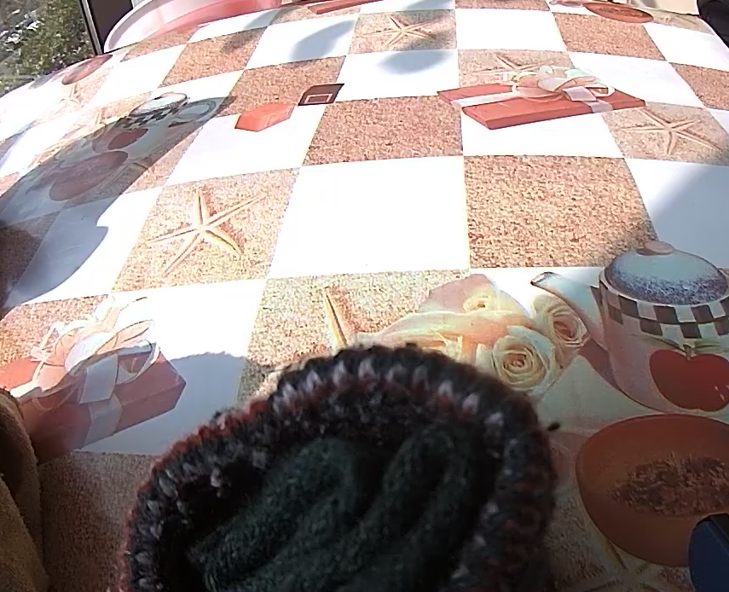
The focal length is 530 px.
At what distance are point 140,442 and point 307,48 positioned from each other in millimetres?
271

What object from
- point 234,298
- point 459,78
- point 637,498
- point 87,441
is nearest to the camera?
point 637,498

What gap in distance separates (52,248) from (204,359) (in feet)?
0.412

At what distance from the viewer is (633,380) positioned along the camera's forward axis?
127mm

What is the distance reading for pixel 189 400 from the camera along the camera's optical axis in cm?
14.6

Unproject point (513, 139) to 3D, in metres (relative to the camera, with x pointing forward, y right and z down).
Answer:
(0.215, 0.062, -0.069)

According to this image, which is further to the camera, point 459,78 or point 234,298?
point 459,78

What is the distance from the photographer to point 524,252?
0.166 meters

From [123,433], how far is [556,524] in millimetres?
122

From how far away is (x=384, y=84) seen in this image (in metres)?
0.268

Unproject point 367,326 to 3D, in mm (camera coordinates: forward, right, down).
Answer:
(154, 1, 9)

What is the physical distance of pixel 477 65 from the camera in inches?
10.79

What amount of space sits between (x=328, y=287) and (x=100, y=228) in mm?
126

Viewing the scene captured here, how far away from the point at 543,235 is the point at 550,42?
192mm

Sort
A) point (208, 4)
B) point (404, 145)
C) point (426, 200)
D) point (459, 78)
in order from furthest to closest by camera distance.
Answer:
point (208, 4)
point (459, 78)
point (404, 145)
point (426, 200)

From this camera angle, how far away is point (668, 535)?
0.097m

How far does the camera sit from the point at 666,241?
0.162m

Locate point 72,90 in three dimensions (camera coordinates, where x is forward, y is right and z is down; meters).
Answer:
(0.366, -0.248, -0.173)

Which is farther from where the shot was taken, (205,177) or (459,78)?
(459,78)

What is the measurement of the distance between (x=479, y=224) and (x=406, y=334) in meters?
0.053

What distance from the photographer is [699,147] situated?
0.202 metres

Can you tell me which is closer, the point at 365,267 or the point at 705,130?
the point at 365,267

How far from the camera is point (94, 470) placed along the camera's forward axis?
135 mm
